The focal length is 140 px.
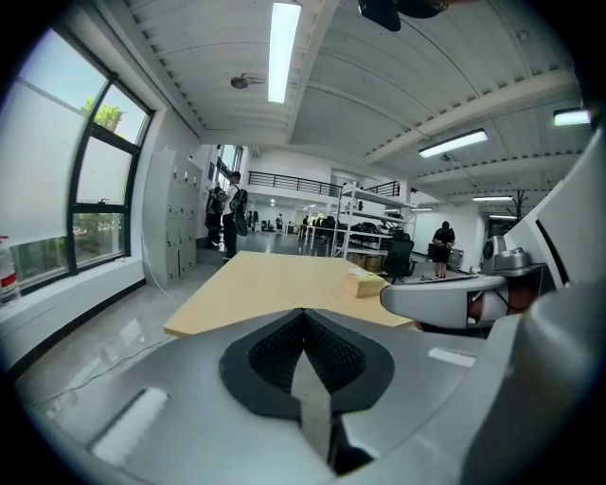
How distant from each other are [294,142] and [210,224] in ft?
8.377

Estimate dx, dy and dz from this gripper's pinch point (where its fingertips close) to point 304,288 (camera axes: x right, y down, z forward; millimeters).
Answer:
(-5, 165, 551)

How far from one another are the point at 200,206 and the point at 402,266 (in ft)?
15.246

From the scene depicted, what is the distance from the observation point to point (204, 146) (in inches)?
102.44

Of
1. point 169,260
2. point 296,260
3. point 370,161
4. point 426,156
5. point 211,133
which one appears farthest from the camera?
point 370,161

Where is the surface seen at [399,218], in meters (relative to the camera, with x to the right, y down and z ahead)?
(2.411, -0.609, 3.227)

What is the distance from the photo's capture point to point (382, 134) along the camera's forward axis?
2.115 metres

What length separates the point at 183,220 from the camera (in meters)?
1.786

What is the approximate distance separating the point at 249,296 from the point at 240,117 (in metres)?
3.045

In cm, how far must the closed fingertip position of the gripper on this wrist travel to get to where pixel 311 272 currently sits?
81.0

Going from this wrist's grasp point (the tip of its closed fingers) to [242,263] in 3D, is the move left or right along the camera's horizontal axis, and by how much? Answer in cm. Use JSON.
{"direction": "left", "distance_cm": 40.1}

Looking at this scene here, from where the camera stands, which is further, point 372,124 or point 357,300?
point 372,124

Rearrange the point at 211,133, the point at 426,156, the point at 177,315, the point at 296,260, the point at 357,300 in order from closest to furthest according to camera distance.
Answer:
the point at 177,315
the point at 357,300
the point at 296,260
the point at 426,156
the point at 211,133

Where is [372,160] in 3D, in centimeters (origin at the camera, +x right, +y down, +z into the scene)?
(158.6, -188.8, 286.9)

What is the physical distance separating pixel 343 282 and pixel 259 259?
620 mm

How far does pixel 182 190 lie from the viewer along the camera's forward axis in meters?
1.635

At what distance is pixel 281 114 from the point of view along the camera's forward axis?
194.0cm

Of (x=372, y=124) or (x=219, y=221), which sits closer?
(x=372, y=124)

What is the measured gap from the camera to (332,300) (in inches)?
22.37

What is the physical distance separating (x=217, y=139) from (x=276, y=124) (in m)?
1.301

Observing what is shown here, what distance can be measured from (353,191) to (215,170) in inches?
148.11

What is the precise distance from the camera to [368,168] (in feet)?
10.468

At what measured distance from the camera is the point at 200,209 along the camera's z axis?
3.036 metres

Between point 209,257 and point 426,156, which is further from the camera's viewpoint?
point 209,257

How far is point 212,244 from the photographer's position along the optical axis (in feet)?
10.209

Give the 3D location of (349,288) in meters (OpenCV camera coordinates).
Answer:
(0.225, 0.225, 0.665)

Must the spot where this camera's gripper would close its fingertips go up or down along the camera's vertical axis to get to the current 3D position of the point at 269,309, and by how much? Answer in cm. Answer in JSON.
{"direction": "down", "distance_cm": 17.6}
